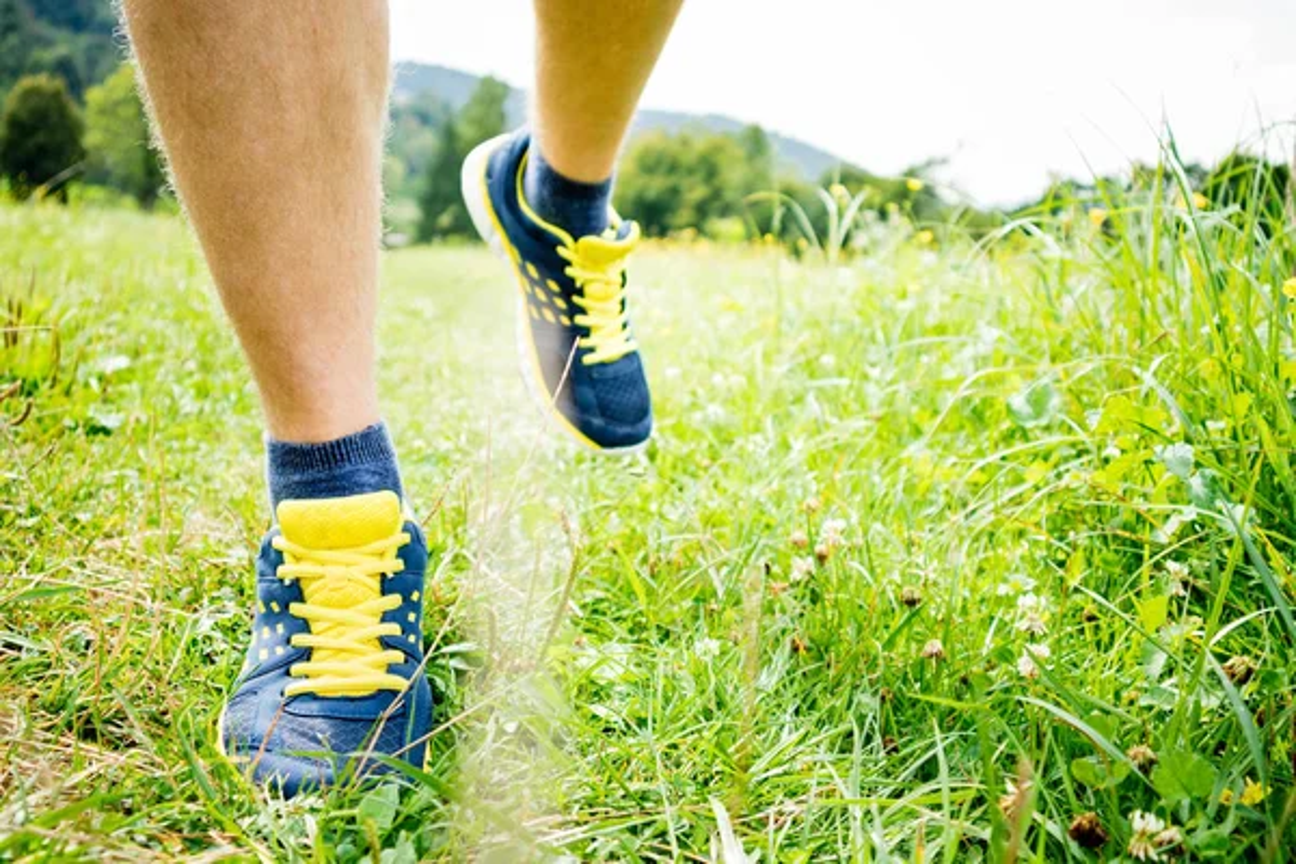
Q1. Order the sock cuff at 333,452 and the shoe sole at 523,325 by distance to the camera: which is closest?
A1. sock cuff

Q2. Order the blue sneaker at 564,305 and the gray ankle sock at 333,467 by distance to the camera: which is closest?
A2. gray ankle sock

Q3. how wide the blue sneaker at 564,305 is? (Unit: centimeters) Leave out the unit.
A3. 8.5

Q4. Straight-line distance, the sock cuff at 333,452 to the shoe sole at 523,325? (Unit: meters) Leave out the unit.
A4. 0.314

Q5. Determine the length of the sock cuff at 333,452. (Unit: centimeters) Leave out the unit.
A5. 6.6

